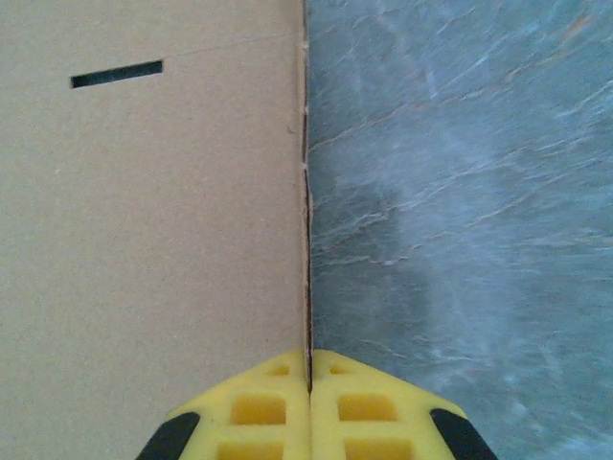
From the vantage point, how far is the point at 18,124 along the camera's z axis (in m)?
0.148

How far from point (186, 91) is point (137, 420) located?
0.126 metres

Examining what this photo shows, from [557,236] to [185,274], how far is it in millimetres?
132

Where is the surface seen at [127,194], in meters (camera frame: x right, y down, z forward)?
(-0.069, -0.012, 0.142)

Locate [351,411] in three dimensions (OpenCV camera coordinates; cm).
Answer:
(0.8, 3.6, 7.3)

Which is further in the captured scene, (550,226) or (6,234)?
(6,234)

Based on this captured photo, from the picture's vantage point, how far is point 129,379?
143 millimetres

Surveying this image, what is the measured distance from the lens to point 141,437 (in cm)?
14.2

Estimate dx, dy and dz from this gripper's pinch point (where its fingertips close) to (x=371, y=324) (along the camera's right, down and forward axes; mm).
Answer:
(21, 0, 41)

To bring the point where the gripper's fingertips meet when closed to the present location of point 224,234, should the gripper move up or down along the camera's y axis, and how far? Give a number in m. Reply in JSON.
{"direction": "up", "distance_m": 0.032}

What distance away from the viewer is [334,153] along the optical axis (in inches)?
5.30

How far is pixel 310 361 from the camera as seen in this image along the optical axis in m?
0.083

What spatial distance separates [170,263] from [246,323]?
3.6 centimetres

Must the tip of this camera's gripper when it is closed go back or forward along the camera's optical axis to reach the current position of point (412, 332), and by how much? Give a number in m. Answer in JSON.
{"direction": "forward", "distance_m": 0.040}

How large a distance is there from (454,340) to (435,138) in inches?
2.81

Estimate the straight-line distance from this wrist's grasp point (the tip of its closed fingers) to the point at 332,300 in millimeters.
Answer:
44

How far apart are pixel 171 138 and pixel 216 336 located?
0.247 feet

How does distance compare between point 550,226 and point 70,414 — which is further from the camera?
point 70,414

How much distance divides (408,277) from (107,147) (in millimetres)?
123

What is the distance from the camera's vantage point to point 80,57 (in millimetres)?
143

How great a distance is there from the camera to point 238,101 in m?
0.136

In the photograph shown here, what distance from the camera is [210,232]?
0.451ft

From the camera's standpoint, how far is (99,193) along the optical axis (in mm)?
143

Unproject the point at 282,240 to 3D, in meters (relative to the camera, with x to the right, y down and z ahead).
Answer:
(-0.010, 0.005, 0.135)
